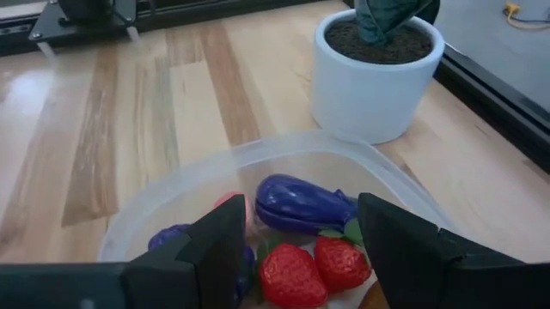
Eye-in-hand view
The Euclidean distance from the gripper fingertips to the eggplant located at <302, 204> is 52 millimetres.
